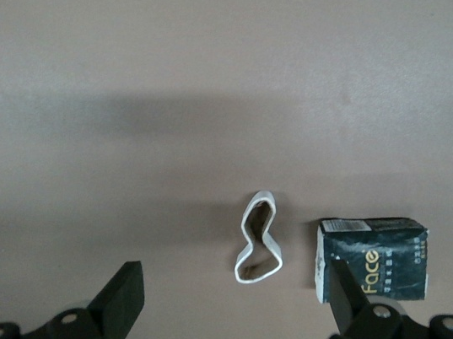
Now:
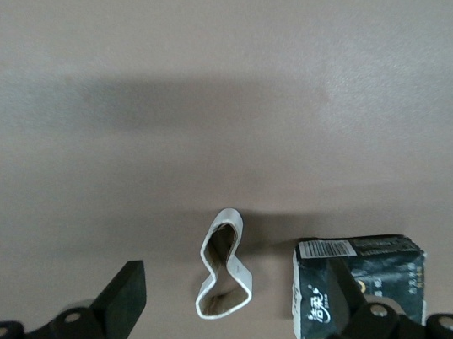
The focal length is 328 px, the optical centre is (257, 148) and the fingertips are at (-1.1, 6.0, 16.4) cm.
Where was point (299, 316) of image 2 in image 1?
[322, 281]
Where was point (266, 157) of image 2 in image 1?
[296, 148]
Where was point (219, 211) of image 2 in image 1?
[256, 192]
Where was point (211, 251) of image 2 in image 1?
[249, 225]
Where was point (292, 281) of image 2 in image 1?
[316, 253]
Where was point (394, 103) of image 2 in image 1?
[403, 106]
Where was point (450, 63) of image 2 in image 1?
[450, 75]
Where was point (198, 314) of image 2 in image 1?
[236, 278]
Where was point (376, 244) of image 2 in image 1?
[387, 223]
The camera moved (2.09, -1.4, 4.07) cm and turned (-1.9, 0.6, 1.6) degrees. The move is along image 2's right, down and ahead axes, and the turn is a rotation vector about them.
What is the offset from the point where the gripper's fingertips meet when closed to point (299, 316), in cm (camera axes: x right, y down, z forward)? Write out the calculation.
Same point in image 1: (322, 281)
Lens distortion: small
With the camera's turn undone = (322, 281) rotated by (1.9, -0.6, -1.6) degrees = (321, 266)
Parallax in y = 266 - 316 = -50 px
Pixels from centre = 266 - 148 = 118 px
Depth = (focal length * move down - pixels from centre * move ahead) / parallax = (328 * (-1.4) - 118 * 4.07) / (-50) = (-459.2 - 480.26) / (-50) = -939.46 / (-50) = 18.8 cm
Right of the camera ≈ 2.5 cm
Down from the camera ≈ 9.8 cm
From the fingertips = (right, down, depth) - fingertips = (2.5, 9.8, 18.8) - (-1.1, 6.0, 16.4) = (3.6, 3.8, 2.4) cm
Between the fingers? no
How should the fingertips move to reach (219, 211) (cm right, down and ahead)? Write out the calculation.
Same point in image 1: (256, 192)
Lens distortion: small
With the camera's turn undone = (256, 192) rotated by (1.9, -0.6, -1.6) degrees = (254, 181)
Parallax in x = 254 - 219 = 35 px
Pixels from centre = 254 - 257 = -3 px
Depth = (focal length * move right - pixels from centre * move ahead) / parallax = (328 * 2.09 - (-3) * 4.07) / 35 = (685.52 - (-12.21)) / 35 = 697.73 / 35 = 19.9 cm
Right of the camera = (x - centre x) * depth / focal length = (219 - 257) * 19.9 / 328 = -2.3 cm
Down from the camera = (y - centre y) * depth / focal length = (211 - 148) * 19.9 / 328 = 3.8 cm
From the fingertips = (right, down, depth) - fingertips = (-2.3, 3.8, 19.9) - (-1.1, 6.0, 16.4) = (-1.2, -2.2, 3.5) cm
Between the fingers? no
